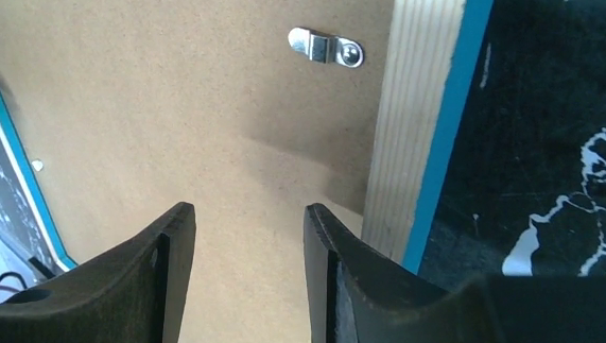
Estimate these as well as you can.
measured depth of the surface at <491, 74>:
0.12m.
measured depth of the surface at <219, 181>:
0.20m.
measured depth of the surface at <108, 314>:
0.07m.
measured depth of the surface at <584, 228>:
0.12m.
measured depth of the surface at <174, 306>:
0.12m.
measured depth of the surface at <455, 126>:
0.13m.
